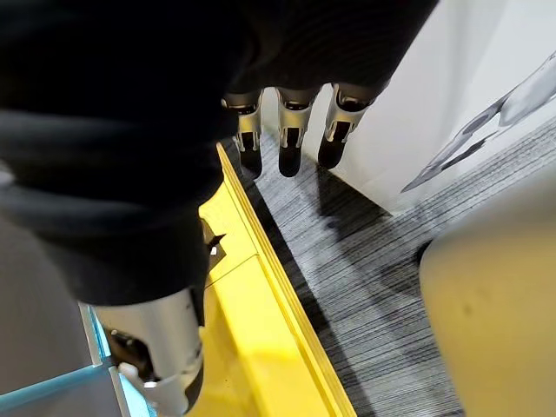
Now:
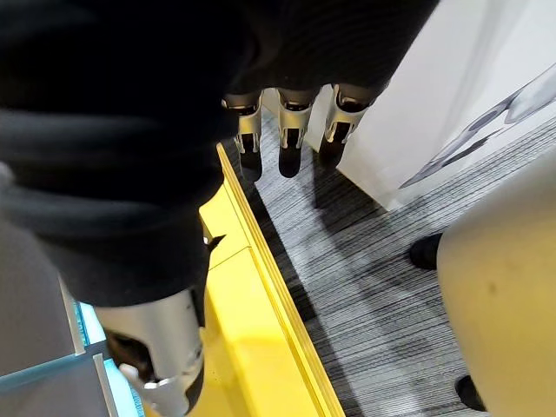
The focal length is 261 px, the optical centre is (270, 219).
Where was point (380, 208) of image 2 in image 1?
[385, 213]
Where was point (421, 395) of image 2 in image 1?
[438, 401]
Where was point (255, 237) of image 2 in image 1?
[262, 244]
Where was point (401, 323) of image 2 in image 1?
[413, 327]
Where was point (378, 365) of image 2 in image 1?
[392, 370]
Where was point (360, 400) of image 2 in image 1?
[375, 407]
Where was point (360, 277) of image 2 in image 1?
[369, 282]
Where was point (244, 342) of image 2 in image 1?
[258, 354]
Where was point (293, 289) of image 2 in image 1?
[302, 296]
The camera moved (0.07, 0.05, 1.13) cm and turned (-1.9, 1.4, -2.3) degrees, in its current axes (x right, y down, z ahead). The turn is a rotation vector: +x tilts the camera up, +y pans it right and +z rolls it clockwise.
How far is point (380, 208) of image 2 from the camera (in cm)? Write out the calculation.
Match in image 1: (385, 213)
Lens distortion: small
Corrected for the turn = (385, 213) rotated by (1.9, -1.4, 2.3) degrees = (378, 209)
Shift in x = 378 − 380 = -2 px, too small to triangulate
Estimated depth ≈ 54.5 cm
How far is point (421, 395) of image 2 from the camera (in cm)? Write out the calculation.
Match in image 1: (438, 401)
Lens distortion: small
Corrected for the turn = (438, 401) rotated by (1.9, -1.4, 2.3) degrees = (419, 392)
Shift in y = 392 − 395 = -3 px, too small to triangulate
Estimated depth ≈ 50.0 cm
